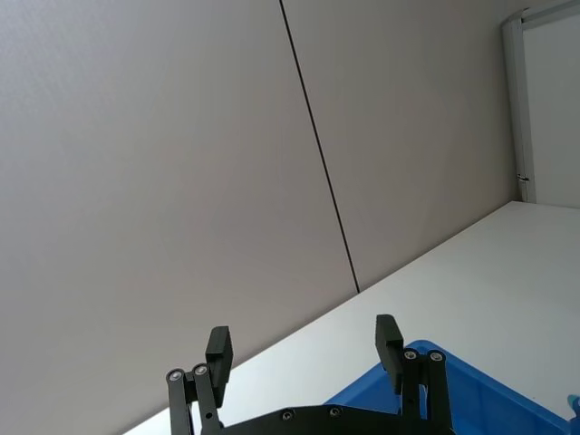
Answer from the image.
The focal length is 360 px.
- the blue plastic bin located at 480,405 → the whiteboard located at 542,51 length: 594 millimeters
